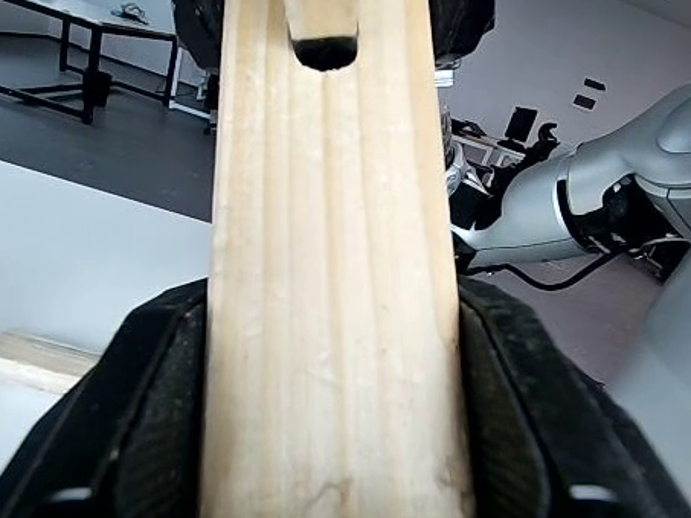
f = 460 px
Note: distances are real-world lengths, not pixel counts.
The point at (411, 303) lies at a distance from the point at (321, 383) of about 2 centimetres.
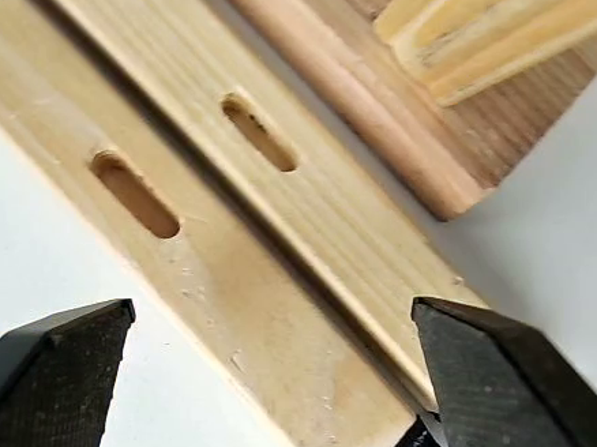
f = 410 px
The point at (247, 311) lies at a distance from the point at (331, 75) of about 9 centimetres.
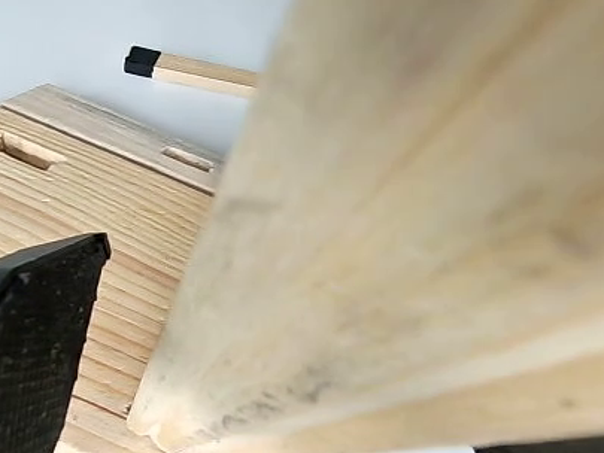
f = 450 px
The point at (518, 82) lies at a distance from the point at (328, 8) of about 2 centimetres.
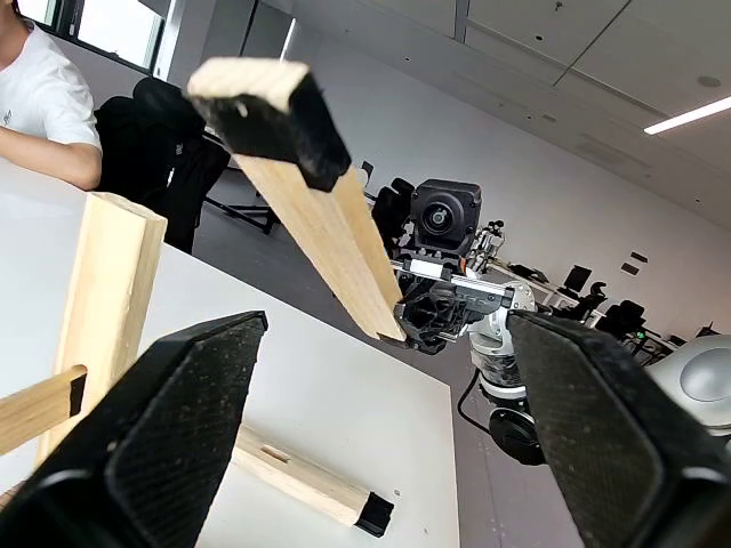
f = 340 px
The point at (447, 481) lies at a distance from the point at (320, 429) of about 18 centimetres.
